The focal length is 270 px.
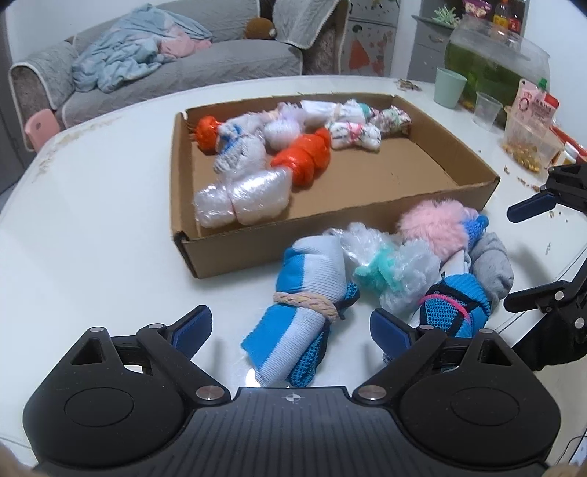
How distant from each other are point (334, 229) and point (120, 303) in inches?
6.68

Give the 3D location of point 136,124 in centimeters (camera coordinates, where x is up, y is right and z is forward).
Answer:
(19.6, -26.3, 37.2)

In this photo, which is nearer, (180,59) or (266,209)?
(266,209)

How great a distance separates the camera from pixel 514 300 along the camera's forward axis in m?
0.15

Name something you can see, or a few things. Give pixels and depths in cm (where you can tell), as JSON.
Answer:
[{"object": "clear cup", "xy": [487, 110]}, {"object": "fish tank", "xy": [495, 62], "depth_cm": 36.3}, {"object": "mint cup", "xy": [449, 87], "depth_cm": 44.5}, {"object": "grey sofa", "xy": [165, 70], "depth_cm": 87.4}, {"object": "snack container", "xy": [532, 147]}, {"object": "blue-and-white striped roll", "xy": [305, 294], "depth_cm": 14.6}]

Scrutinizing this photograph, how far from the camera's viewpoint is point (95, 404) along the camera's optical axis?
4.4 centimetres

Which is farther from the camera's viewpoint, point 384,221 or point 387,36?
point 387,36

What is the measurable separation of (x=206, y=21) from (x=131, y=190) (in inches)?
54.77

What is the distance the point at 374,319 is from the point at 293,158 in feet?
0.56

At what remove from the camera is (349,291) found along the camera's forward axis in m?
0.16

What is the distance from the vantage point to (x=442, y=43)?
929mm

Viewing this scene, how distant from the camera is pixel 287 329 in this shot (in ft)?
0.45

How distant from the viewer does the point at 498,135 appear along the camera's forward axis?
1.427 feet

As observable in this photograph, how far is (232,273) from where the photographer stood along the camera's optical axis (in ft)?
0.65

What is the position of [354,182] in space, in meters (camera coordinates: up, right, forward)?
(0.061, 0.060, 0.270)

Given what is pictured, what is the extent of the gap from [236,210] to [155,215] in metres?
0.10

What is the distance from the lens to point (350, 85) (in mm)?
500

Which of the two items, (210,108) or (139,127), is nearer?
(210,108)
